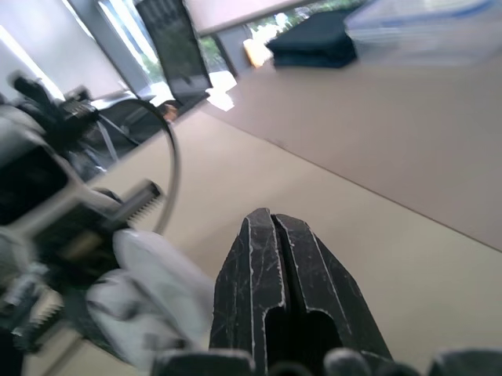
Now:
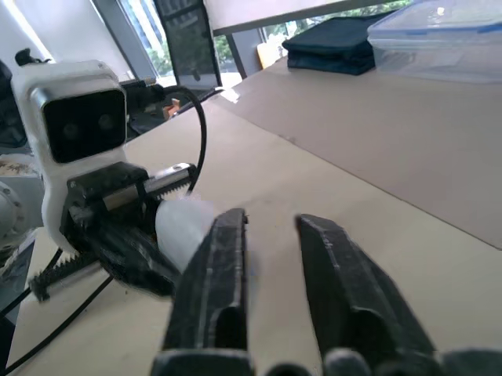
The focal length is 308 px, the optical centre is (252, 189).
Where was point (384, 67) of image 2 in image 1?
[367, 58]
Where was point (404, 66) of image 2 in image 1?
[385, 55]
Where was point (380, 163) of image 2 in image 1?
[365, 162]
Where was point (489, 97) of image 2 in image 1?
[472, 81]
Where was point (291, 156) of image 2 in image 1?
[279, 162]
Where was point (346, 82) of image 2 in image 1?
[330, 77]
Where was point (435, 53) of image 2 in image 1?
[414, 40]
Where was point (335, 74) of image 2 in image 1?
[319, 69]
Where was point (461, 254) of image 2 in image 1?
[446, 254]
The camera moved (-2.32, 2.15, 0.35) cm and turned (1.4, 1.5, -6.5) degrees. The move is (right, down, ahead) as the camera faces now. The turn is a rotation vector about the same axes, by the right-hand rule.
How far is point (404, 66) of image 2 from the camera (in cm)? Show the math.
Match in image 1: (385, 55)
Lens distortion: small
With the camera's turn undone = (385, 55) rotated by (-1.4, -1.5, 6.5) degrees = (388, 80)
Shift in x = 388 - 404 = -16 px
Pixels from centre = 388 - 252 = 136 px
Depth = (focal length * move right - pixels from centre * move ahead) / shift = (308 * (-2.32) - 136 * 0.35) / (-16) = (-714.56 - 47.6) / (-16) = -762.16 / (-16) = 47.6 cm
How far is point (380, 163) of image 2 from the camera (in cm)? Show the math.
Match in image 1: (365, 162)
Lens distortion: small
With the camera's turn undone = (365, 162) rotated by (-1.4, -1.5, 6.5) degrees = (358, 182)
Shift in x = 358 - 380 = -22 px
Pixels from centre = 358 - 252 = 106 px
Depth = (focal length * move right - pixels from centre * move ahead) / shift = (308 * (-2.32) - 106 * 0.35) / (-22) = (-714.56 - 37.1) / (-22) = -751.66 / (-22) = 34.2 cm
